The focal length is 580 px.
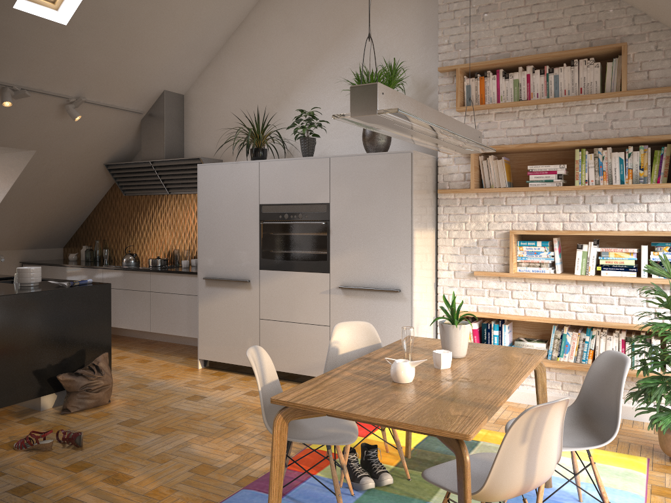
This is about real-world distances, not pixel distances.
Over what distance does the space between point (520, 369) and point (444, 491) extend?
2.84 ft

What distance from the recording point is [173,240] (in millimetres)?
6890

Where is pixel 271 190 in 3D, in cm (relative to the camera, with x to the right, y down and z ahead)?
(-57, -32, 522)

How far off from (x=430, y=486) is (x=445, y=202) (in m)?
2.46

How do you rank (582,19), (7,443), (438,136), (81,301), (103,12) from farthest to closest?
(103,12), (81,301), (582,19), (7,443), (438,136)

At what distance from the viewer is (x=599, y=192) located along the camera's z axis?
14.2 ft

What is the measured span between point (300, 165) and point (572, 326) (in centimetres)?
263

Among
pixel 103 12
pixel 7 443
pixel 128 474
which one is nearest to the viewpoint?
pixel 128 474

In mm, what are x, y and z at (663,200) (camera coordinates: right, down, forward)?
(2336, -186, 4136)

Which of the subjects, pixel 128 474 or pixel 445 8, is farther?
pixel 445 8

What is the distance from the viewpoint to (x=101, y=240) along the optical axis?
24.7 ft

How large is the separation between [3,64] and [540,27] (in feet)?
14.9

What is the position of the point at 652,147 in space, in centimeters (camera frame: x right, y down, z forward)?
(241, -61, 442)

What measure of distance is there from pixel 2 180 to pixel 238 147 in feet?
8.94

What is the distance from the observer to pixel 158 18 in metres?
5.65

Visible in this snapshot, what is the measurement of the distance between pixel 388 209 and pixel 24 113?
3717 millimetres

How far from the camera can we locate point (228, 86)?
21.2ft

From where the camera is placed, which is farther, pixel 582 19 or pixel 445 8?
pixel 445 8

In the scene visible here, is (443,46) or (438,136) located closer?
(438,136)

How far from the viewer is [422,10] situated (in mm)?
5323

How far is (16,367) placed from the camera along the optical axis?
4225 millimetres

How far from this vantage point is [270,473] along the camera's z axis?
89.1 inches

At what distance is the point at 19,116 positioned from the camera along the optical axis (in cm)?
564
